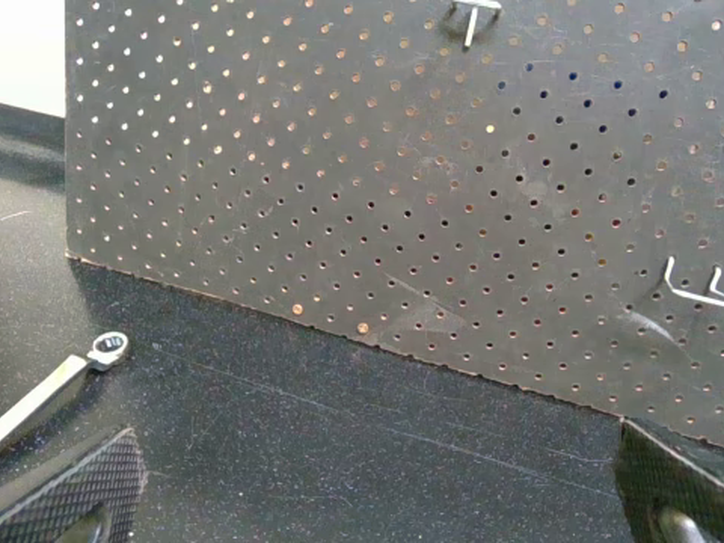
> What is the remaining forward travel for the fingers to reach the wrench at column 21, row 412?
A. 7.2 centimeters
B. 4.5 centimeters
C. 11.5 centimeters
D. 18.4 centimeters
C
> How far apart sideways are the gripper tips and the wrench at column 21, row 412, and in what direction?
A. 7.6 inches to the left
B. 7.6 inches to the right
A
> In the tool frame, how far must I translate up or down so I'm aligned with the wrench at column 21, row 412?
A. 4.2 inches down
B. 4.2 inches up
A
